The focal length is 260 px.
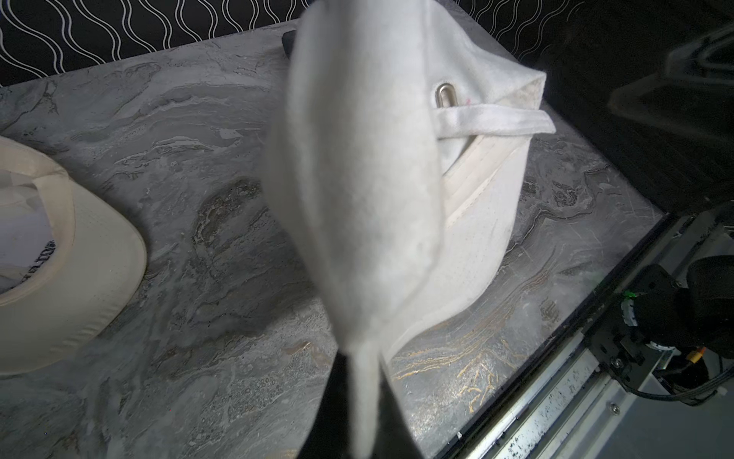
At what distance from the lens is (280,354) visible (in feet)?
0.960

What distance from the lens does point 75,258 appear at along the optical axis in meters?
0.289

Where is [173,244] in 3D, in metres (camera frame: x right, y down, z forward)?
(-0.238, 0.033, 0.325)

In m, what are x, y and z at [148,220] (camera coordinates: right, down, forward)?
(-0.276, 0.004, 0.332)

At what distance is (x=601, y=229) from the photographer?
16.77 inches

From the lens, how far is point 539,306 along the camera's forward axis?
0.358m

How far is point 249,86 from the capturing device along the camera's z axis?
447 mm

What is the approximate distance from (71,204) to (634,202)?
0.840m

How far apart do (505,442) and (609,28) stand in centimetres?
59.3

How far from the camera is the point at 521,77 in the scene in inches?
6.18

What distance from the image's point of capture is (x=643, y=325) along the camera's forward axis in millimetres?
342

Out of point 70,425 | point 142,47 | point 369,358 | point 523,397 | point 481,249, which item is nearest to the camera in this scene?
point 369,358

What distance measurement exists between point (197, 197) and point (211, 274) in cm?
10.8

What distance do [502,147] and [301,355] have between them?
281 mm

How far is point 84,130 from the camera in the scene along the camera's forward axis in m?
0.371

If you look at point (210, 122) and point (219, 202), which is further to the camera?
point (210, 122)

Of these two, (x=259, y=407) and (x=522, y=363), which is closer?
(x=259, y=407)

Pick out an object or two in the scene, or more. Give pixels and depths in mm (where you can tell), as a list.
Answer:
- small metal buckle (445,95)
- white strap (493,119): 151 mm
